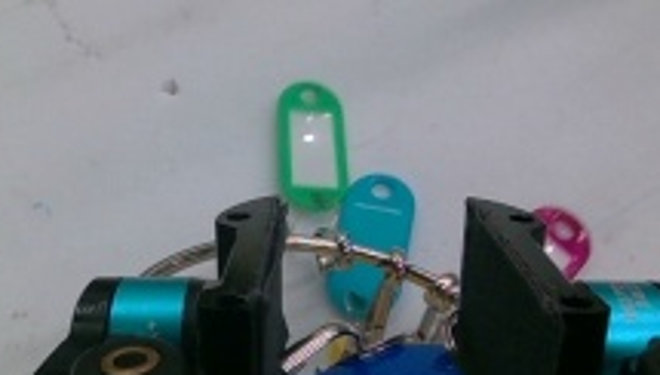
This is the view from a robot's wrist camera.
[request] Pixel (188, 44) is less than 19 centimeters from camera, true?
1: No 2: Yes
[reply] 1
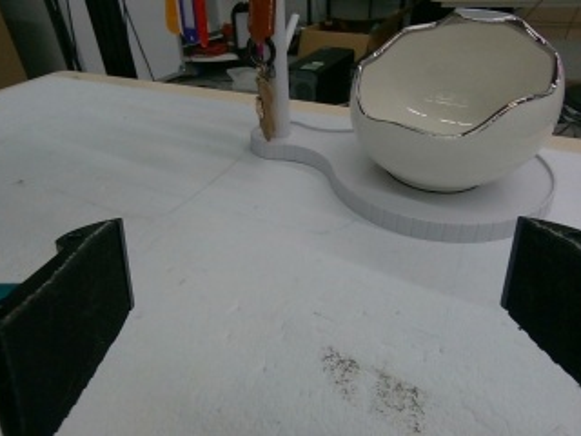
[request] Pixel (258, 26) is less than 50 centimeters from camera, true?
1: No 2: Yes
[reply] 2
